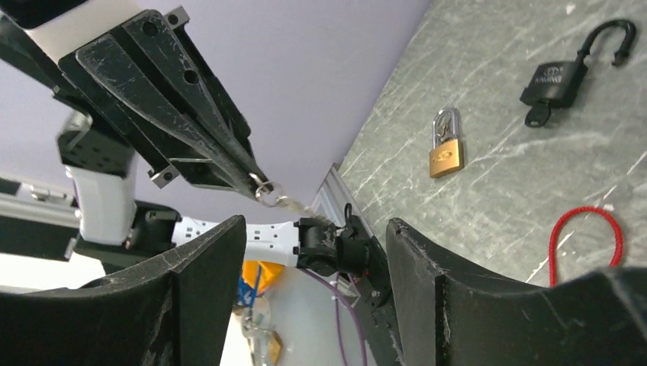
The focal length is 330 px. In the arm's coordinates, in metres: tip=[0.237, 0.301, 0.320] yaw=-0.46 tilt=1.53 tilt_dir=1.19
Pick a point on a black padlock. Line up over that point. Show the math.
Black padlock: pixel (548, 93)
Spot straight below the gripper: (638, 312)
Error right in the picture ≈ 0.031 m, after correcting for the viewing angle (in raw pixels, the point is left of the landing spot)
Error up in the picture ≈ 0.228 m
Picture right, in the arm's axes = (cos(yaw), sin(yaw)) = (cos(-0.46), sin(-0.46)) = (0.896, -0.444)
Picture up, in the arm's axes = (-sin(yaw), cos(yaw)) = (0.444, 0.896)
Move = error right × picture right + error up × picture up = 0.031 × (0.896, -0.444) + 0.228 × (0.444, 0.896) = (0.129, 0.191) m
New position = tip + move = (0.237, 0.301) + (0.129, 0.191) = (0.366, 0.492) m
Distance to move = √(0.129² + 0.191²) = 0.230 m
Lined up already (within 0.02 m)? 0.230 ≥ 0.02, so no
